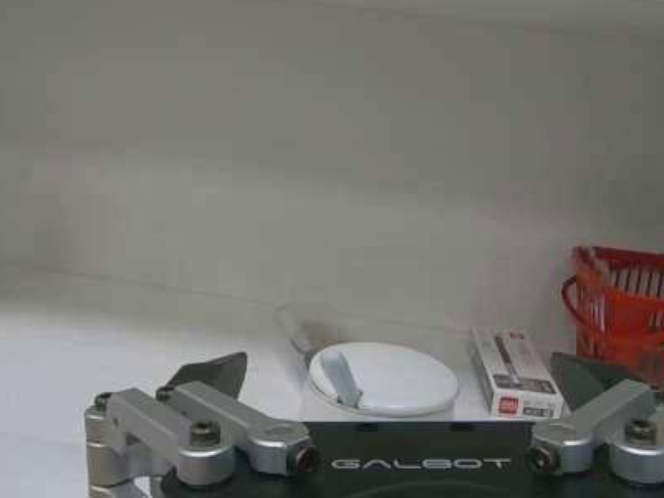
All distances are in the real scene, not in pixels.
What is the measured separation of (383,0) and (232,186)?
256 mm

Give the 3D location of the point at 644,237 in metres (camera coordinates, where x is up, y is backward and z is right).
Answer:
(0.012, -0.656, 0.323)

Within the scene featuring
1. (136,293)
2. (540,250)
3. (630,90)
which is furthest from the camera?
(136,293)

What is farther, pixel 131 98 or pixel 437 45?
pixel 131 98

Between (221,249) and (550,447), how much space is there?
626mm

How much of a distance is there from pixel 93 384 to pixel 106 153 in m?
0.299

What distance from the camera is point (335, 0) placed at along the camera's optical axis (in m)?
0.617

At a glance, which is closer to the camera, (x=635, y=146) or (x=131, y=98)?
(x=635, y=146)

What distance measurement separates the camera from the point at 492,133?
654 millimetres

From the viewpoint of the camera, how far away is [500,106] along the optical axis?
64.6 centimetres

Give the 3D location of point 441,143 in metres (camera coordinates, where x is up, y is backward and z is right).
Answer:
(0.110, -0.664, 0.113)

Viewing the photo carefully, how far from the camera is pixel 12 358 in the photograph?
55.0 cm

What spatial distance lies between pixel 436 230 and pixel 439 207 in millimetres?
25

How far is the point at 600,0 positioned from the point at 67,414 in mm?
473

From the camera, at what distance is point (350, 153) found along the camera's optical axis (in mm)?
681

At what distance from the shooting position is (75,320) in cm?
63.7

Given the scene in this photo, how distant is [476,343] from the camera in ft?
2.063

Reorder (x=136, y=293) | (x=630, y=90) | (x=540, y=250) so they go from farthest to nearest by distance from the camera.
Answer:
(x=136, y=293), (x=540, y=250), (x=630, y=90)

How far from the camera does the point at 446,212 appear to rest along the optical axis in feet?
2.233

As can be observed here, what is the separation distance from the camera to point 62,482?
15.02 inches

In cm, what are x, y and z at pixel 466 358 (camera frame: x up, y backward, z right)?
(-10.6, -63.9, 13.2)

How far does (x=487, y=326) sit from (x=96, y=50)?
51.3 cm

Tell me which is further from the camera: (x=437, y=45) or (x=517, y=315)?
(x=517, y=315)
